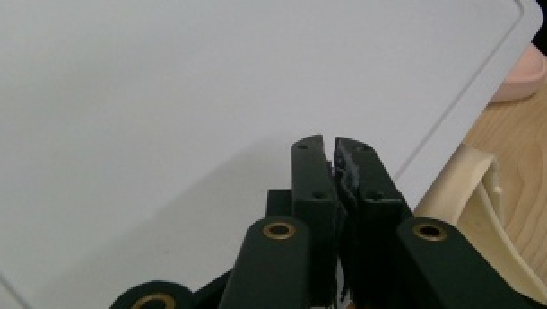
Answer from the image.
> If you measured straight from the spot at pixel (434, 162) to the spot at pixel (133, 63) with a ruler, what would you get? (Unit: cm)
9.4 centimetres.
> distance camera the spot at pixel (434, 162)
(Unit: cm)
11.2 centimetres.
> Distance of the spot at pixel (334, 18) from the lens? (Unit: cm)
15.5 centimetres.
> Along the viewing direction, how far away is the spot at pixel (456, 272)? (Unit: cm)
5.9 centimetres.
